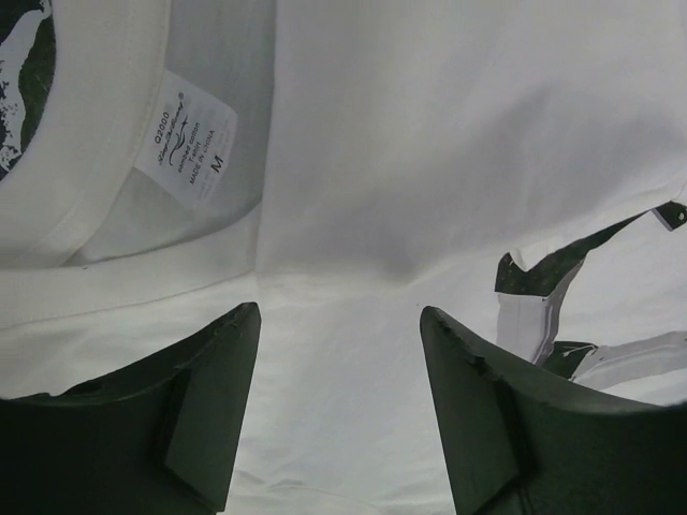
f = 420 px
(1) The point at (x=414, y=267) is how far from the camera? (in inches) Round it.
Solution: Around 7 in.
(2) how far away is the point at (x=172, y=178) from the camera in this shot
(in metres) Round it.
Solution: 0.12 m.
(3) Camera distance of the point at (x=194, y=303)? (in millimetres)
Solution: Roughly 166 mm from the viewpoint.
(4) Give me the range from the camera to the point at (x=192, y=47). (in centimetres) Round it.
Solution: 12 cm or so.
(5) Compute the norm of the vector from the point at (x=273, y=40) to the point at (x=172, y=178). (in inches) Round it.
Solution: 2 in
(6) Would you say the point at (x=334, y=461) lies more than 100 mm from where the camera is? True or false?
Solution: True.
